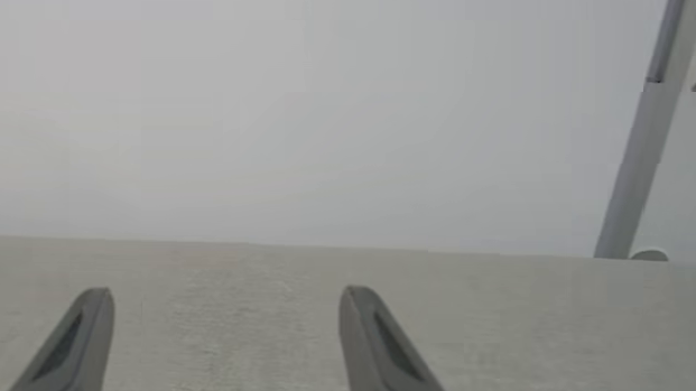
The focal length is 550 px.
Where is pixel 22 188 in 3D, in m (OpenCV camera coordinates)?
(-0.361, -0.008, 0.559)

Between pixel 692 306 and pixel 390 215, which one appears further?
pixel 390 215

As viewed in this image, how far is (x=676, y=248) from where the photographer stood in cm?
70.7

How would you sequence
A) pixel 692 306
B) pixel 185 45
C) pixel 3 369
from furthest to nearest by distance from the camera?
pixel 185 45 → pixel 692 306 → pixel 3 369

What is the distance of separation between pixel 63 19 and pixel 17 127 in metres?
0.13

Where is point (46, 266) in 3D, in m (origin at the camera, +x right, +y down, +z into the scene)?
(-0.224, 0.054, 0.378)

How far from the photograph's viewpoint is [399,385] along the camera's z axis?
0.08 m

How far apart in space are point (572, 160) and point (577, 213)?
0.06 metres

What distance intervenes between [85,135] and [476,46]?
39.3 cm

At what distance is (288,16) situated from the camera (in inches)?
20.40

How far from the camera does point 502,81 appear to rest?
0.56 m

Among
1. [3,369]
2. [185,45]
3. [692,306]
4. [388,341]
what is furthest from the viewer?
[185,45]

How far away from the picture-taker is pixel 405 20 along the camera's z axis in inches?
20.88

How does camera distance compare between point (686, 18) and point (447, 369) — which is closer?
point (447, 369)

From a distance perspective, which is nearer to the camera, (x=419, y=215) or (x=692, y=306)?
(x=692, y=306)

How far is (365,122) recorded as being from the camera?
1.858 ft

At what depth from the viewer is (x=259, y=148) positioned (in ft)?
1.86

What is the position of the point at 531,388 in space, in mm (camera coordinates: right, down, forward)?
(92, 99, 310)

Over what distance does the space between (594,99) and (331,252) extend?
31.0 centimetres

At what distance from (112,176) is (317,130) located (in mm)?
226

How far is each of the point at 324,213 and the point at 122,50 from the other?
0.27 meters

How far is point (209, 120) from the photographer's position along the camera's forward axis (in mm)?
550

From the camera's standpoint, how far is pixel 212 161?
56.9 centimetres
